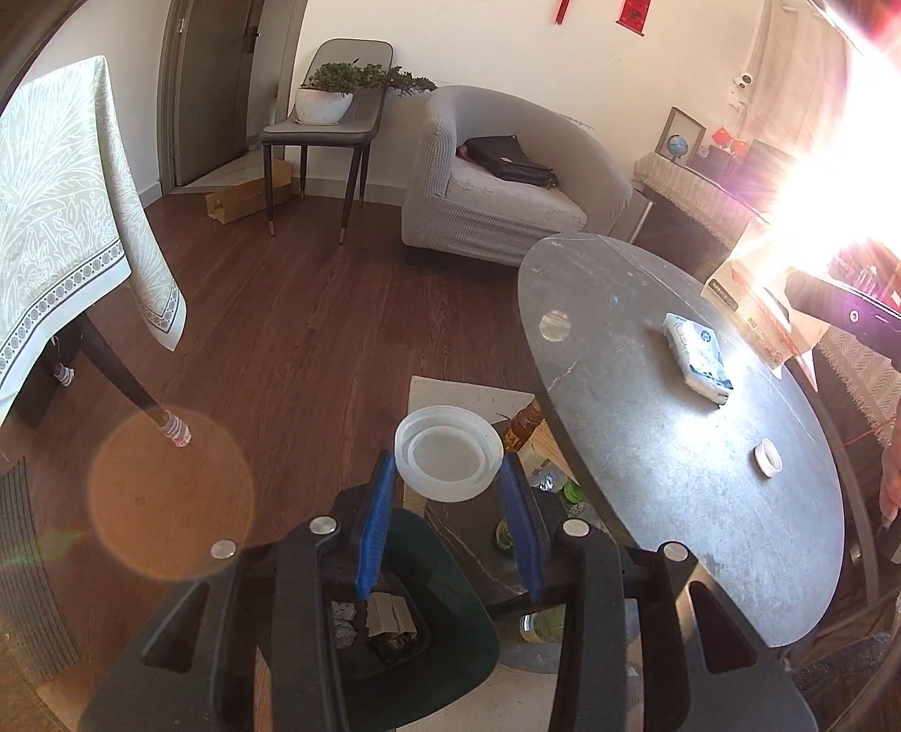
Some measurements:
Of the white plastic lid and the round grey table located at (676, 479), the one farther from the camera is the round grey table.
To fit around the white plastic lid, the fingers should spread 40 millimeters.
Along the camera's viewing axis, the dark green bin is 383 millimeters out.
